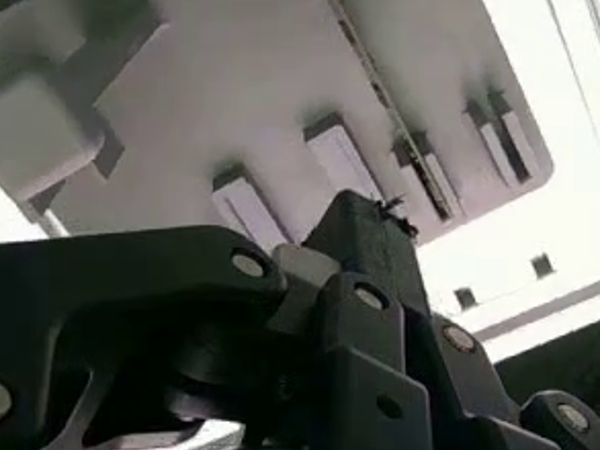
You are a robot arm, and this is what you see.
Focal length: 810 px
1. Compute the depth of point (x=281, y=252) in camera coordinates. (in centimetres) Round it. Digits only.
13
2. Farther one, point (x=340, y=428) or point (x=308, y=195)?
point (x=308, y=195)
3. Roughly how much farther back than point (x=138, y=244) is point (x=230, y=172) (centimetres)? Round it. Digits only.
26
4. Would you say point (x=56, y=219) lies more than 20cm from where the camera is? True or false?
True
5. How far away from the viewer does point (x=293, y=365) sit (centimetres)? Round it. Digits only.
11
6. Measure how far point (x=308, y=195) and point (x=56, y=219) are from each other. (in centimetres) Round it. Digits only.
12
